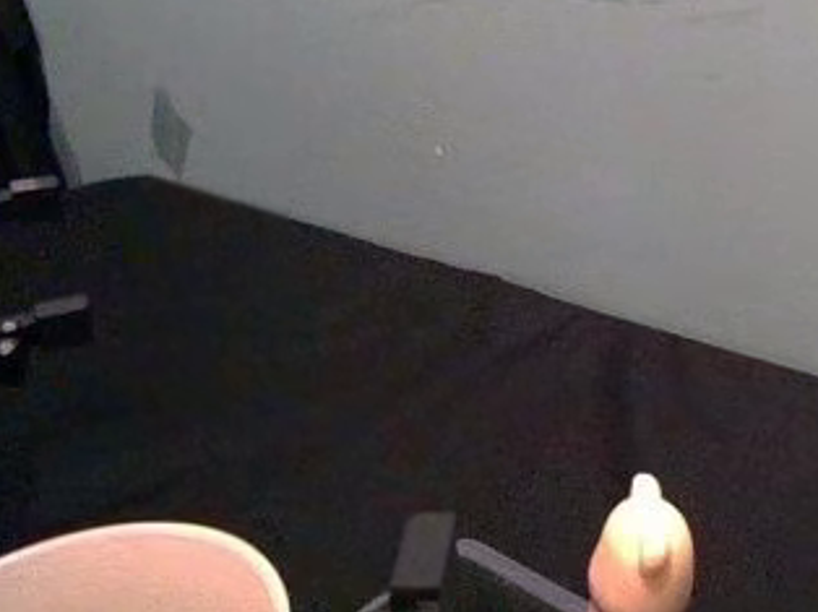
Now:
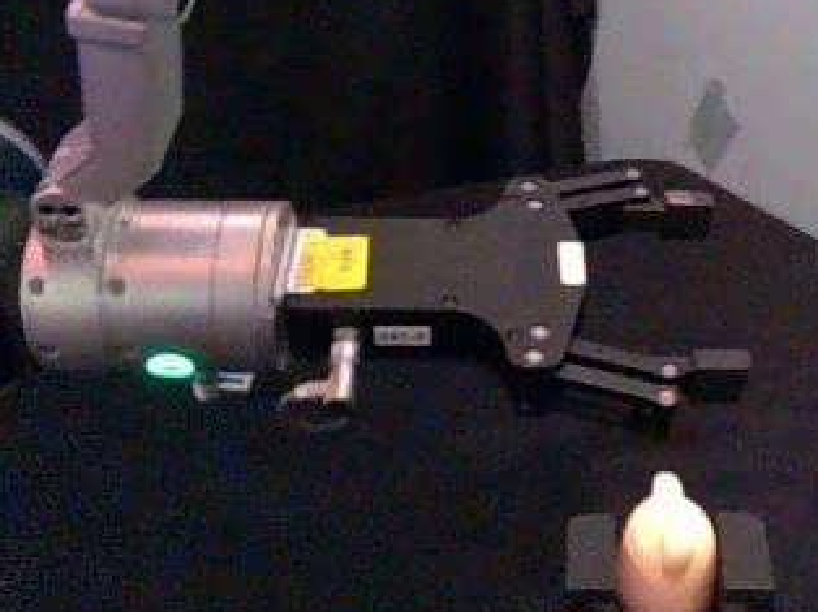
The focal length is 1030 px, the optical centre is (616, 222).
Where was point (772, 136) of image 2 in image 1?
[217, 130]
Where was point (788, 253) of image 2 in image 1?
[246, 231]
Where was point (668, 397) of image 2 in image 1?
[7, 347]
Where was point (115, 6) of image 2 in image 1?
out of view
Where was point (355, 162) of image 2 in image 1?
out of view
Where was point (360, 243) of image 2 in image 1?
out of view
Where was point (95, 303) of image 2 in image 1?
out of view
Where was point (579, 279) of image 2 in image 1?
out of view
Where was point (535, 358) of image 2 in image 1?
out of view
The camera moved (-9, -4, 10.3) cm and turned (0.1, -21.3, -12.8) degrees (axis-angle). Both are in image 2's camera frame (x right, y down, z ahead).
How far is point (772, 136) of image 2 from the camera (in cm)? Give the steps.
Same point in image 1: (217, 130)
Lens distortion: small
Without the rotation = (217, 130) rotated by (-0.1, 21.3, 12.8) degrees = (643, 98)
Disparity in x = 643 - 772 = -129 px
Pixels from centre = 643 - 616 = 27 px
Depth = (focal length * move right - pixels from centre * move ahead) / disparity = (1030 * (-9) - 27 * 10.3) / (-129) = (-9270 - 278.1) / (-129) = -9548.1 / (-129) = 74.0 cm
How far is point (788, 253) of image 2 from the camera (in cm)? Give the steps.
Same point in image 1: (246, 231)
Lens distortion: small
Without the rotation = (246, 231) rotated by (-0.1, 21.3, 12.8) degrees = (647, 196)
Disparity in x = 647 - 788 = -141 px
Pixels from centre = 647 - 616 = 31 px
Depth = (focal length * move right - pixels from centre * move ahead) / disparity = (1030 * (-9) - 31 * 10.3) / (-141) = (-9270 - 319.3) / (-141) = -9589.3 / (-141) = 68.0 cm
